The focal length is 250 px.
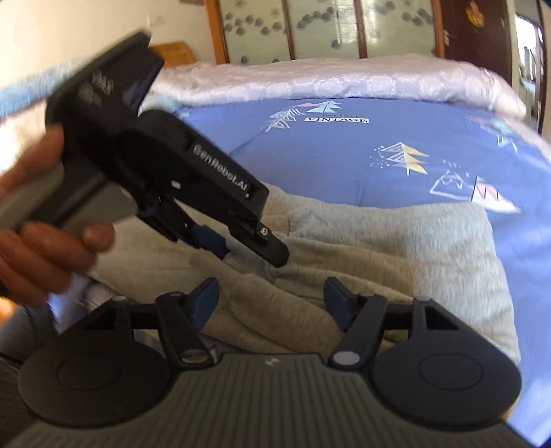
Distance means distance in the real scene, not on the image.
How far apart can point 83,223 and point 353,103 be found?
0.772 m

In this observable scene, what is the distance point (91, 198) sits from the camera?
0.109 metres

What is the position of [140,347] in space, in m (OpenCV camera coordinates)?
(-0.034, 0.033, 0.055)

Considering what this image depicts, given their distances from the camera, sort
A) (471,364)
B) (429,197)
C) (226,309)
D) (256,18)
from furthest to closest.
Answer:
(256,18), (429,197), (226,309), (471,364)

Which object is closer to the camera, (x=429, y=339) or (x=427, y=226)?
(x=429, y=339)

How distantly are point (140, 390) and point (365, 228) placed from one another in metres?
0.162

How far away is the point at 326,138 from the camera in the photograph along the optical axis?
46.9 centimetres

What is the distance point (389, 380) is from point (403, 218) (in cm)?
15.3

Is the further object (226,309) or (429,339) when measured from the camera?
(226,309)

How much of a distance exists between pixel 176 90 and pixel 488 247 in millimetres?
1232

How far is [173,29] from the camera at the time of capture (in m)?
1.465

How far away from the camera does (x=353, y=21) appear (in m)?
1.490

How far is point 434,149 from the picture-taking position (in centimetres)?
38.0

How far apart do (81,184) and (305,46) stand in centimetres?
224.3

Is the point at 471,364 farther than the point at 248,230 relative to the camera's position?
No

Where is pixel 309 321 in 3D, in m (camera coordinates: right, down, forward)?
(0.020, 0.051, 0.124)

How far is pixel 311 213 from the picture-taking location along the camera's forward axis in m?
0.191

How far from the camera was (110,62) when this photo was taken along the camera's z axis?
0.305 feet

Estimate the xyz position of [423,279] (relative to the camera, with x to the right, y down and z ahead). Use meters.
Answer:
(0.092, 0.035, 0.133)

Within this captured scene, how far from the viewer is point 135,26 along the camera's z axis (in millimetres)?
1144

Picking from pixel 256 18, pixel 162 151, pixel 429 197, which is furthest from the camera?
pixel 256 18

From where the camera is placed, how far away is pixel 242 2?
165.9cm

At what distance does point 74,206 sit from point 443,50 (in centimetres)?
228.3
